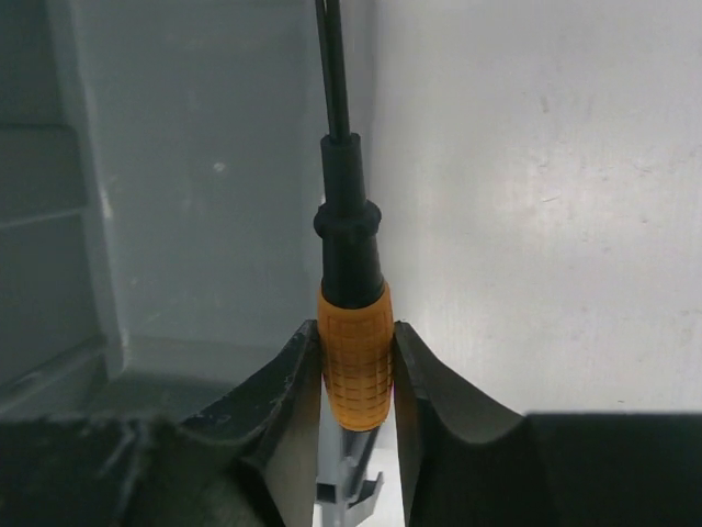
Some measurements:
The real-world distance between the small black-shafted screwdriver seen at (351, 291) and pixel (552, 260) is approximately 28 cm.
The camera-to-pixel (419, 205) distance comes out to 37 cm.
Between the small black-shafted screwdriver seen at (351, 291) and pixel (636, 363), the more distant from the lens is pixel (636, 363).
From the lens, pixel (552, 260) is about 36 cm away.
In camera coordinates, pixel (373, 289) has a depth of 12 cm.
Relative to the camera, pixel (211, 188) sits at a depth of 41 cm.
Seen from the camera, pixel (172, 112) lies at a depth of 40 cm.
